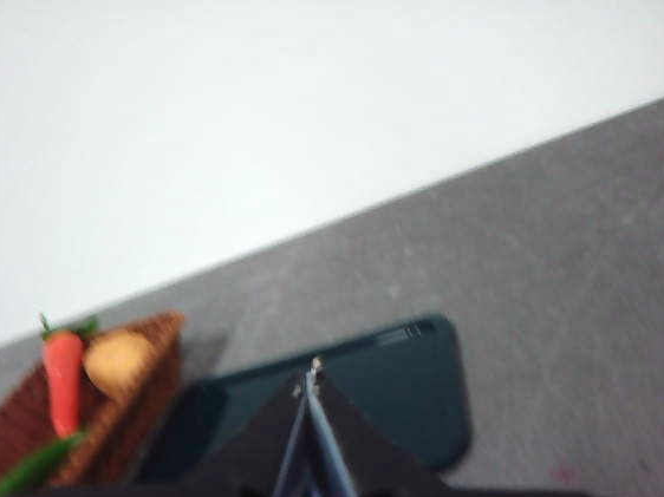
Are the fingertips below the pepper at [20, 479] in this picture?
no
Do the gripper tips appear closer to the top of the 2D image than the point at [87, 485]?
yes
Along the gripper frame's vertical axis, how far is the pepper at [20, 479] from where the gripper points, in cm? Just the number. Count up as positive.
-24.5
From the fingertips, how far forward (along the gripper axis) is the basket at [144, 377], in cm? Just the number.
30.0
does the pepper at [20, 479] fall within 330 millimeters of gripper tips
no
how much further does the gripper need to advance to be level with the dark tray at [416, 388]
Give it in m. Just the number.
0.226
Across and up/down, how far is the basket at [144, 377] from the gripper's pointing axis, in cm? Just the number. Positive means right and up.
(-14.2, -17.4)
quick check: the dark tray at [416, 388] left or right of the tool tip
right
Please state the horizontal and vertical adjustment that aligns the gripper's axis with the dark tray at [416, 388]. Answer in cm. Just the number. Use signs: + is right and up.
(7.8, -13.9)
